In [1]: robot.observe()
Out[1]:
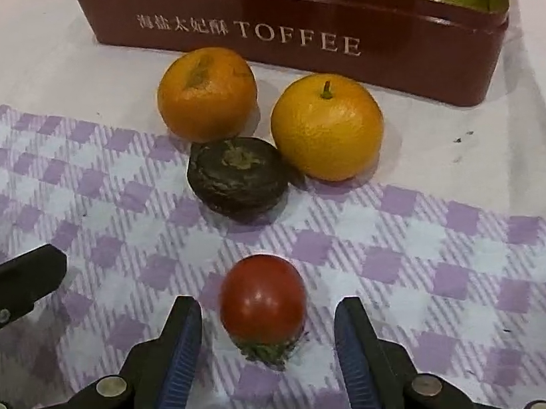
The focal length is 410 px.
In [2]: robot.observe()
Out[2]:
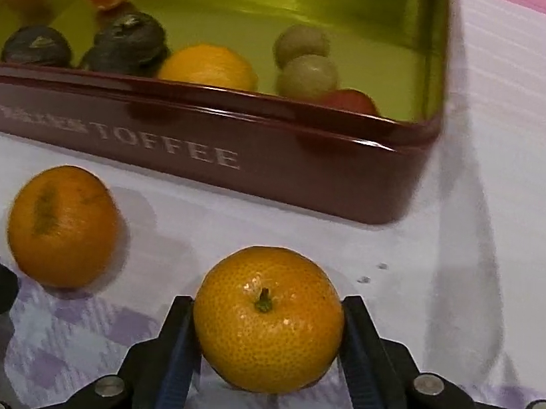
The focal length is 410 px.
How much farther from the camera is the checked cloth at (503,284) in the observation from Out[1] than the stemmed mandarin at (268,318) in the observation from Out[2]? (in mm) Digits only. 31
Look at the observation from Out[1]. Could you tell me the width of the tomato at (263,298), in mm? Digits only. 25
